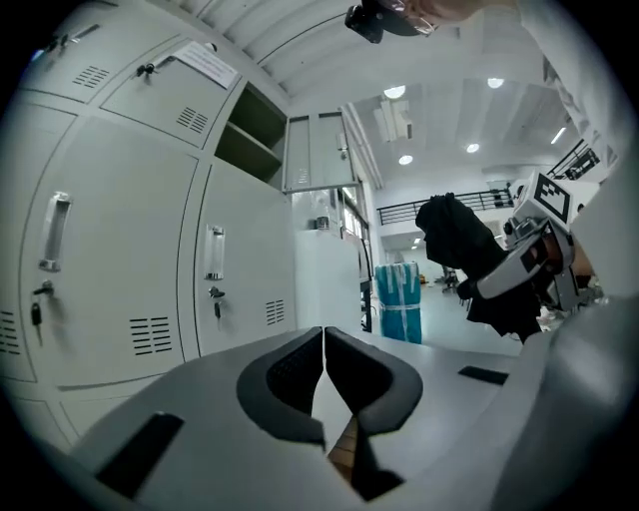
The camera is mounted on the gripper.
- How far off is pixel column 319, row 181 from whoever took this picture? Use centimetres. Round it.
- Approximately 47 centimetres.
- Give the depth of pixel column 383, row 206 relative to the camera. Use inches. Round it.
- Approximately 221 inches.
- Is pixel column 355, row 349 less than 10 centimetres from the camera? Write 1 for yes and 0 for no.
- 1
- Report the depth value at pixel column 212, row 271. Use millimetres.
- Approximately 258 millimetres.
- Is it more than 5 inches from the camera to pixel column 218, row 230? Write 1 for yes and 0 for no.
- 1
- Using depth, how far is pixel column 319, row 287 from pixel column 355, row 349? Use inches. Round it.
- Approximately 16 inches.
